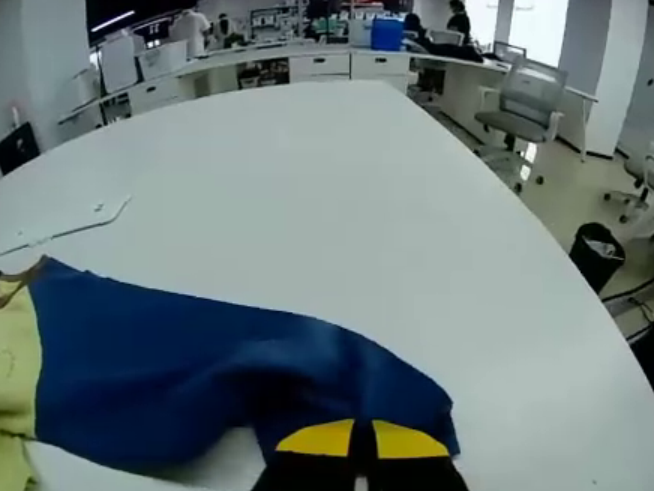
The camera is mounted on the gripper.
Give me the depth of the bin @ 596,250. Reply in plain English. The camera is 1.00 metres from the bin @ 596,250.
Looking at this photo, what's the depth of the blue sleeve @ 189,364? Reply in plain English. Somewhere near 0.15 metres.
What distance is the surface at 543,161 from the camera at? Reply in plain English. 2.35 metres, roughly.
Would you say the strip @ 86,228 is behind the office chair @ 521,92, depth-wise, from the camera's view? No.
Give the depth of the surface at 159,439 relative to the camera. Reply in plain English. It's about 0.12 metres away.
